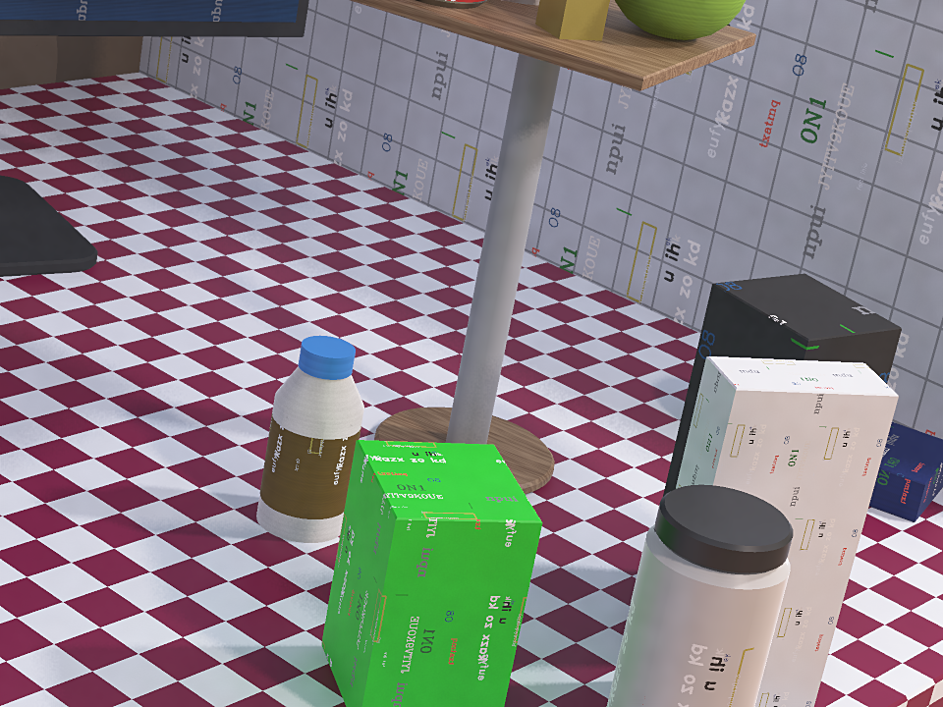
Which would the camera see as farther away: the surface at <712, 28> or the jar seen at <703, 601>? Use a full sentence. As for the surface at <712, 28> and the jar seen at <703, 601>, the farther away is the surface at <712, 28>.
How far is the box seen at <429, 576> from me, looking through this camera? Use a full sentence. From the viewpoint of this photo, the box seen at <429, 576> is 3.4 ft away.
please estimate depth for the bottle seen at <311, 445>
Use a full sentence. The bottle seen at <311, 445> has a depth from the camera of 4.0 ft.
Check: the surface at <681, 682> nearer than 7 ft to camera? Yes.
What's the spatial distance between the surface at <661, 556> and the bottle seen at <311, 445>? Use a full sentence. From the surface at <661, 556> to the bottle seen at <311, 445> it is 0.9 ft.
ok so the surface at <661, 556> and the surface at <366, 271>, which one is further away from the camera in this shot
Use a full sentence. Of the surface at <661, 556> and the surface at <366, 271>, the one with the larger depth is the surface at <366, 271>.
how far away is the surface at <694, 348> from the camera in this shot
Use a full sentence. Judging by eye, the surface at <694, 348> is 5.3 ft from the camera.
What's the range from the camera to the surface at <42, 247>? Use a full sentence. From where the picture was taken, the surface at <42, 247> is about 5.1 ft away.
